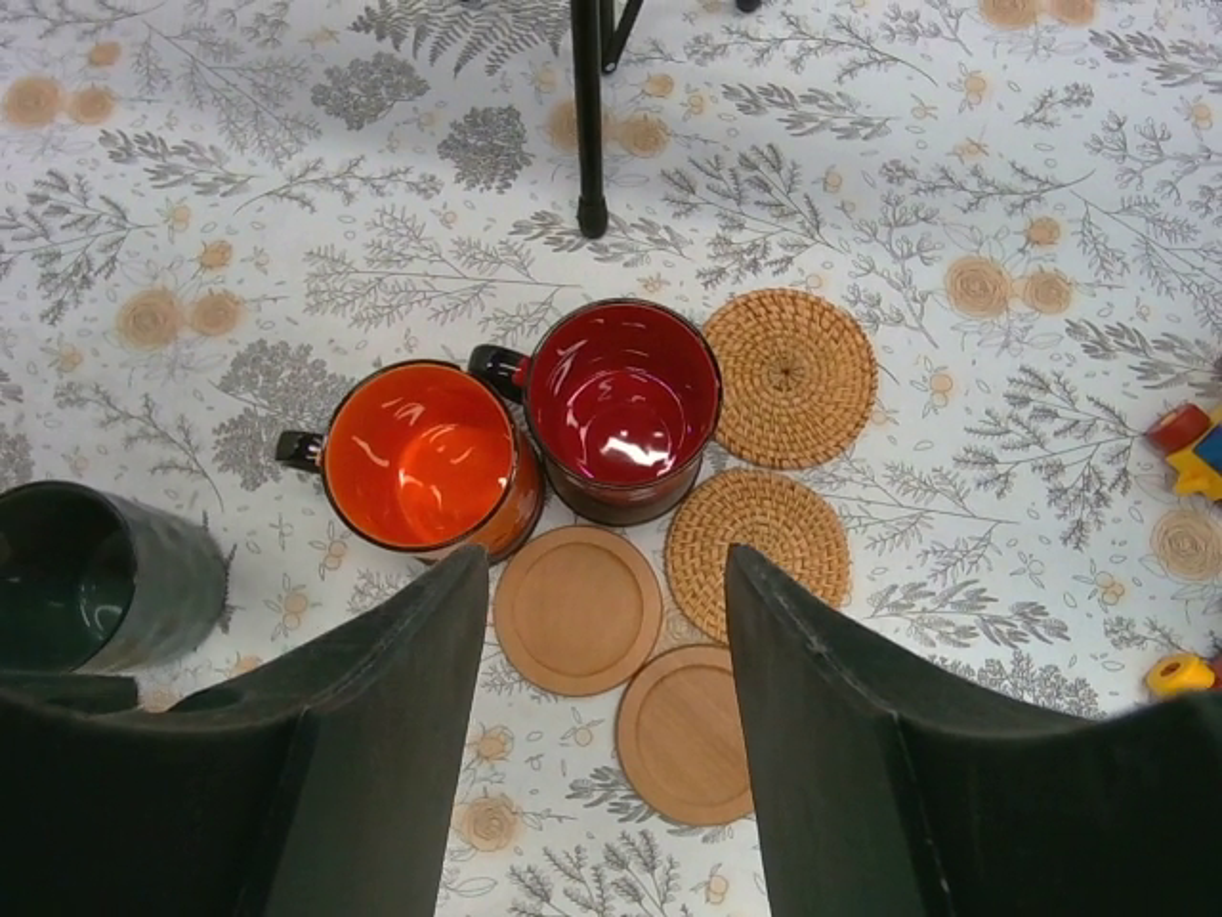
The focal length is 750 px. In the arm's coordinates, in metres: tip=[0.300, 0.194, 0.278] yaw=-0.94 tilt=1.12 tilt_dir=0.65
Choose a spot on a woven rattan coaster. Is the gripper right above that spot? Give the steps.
Woven rattan coaster: pixel (799, 371)
Spot straight below the gripper: (630, 620)
Gap right in the picture ≈ 0.095 m
Gap up in the picture ≈ 0.139 m
Picture right, in the arm's axes = (cos(yaw), sin(yaw)) = (cos(-0.94), sin(-0.94)) = (0.590, -0.808)
Picture up, in the arm's axes = (-sin(yaw), cos(yaw)) = (0.808, 0.590)
Move = gap right * picture right + gap up * picture up = 0.095 * (0.590, -0.808) + 0.139 * (0.808, 0.590) = (0.168, 0.005) m
Target = tip + move = (0.300, 0.194) + (0.168, 0.005) = (0.468, 0.199) m
Distance to move = sqrt(0.168^2 + 0.005^2) = 0.168 m
Lined up (within 0.02 m)? 0.168 >= 0.02, so no
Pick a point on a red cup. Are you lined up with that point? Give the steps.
Red cup: pixel (617, 390)
Spot straight below the gripper: (630, 620)
Gap right in the picture ≈ -0.008 m
Gap up in the picture ≈ 0.122 m
Picture right, in the arm's axes = (cos(yaw), sin(yaw)) = (cos(-0.94), sin(-0.94)) = (0.590, -0.808)
Picture up, in the arm's axes = (-sin(yaw), cos(yaw)) = (0.808, 0.590)
Move = gap right * picture right + gap up * picture up = -0.008 * (0.590, -0.808) + 0.122 * (0.808, 0.590) = (0.094, 0.078) m
Target = tip + move = (0.300, 0.194) + (0.094, 0.078) = (0.394, 0.272) m
Distance to move = sqrt(0.094^2 + 0.078^2) = 0.122 m
Lined up (within 0.02 m)? 0.122 >= 0.02, so no
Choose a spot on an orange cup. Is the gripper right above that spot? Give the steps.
Orange cup: pixel (426, 463)
Spot straight below the gripper: (630, 620)
Gap right in the picture ≈ -0.112 m
Gap up in the picture ≈ 0.083 m
Picture right, in the arm's axes = (cos(yaw), sin(yaw)) = (cos(-0.94), sin(-0.94)) = (0.590, -0.808)
Picture up, in the arm's axes = (-sin(yaw), cos(yaw)) = (0.808, 0.590)
Move = gap right * picture right + gap up * picture up = -0.112 * (0.590, -0.808) + 0.083 * (0.808, 0.590) = (0.001, 0.139) m
Target = tip + move = (0.300, 0.194) + (0.001, 0.139) = (0.301, 0.333) m
Distance to move = sqrt(0.001^2 + 0.139^2) = 0.139 m
Lined up (within 0.02 m)? 0.139 >= 0.02, so no
